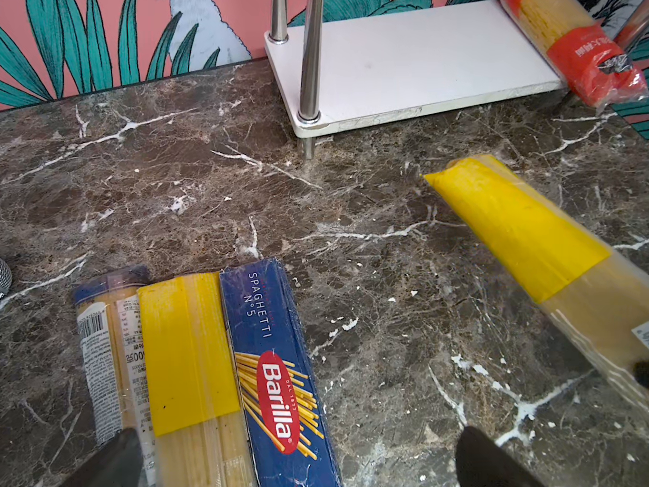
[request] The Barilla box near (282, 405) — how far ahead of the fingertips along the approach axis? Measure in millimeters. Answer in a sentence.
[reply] Along the gripper's pointing direction, the Barilla box near (282, 405) lies ahead of the fingertips by 142 mm.
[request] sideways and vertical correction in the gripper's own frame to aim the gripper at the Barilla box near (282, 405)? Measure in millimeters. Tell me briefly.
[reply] It's 9 mm left and 149 mm down.
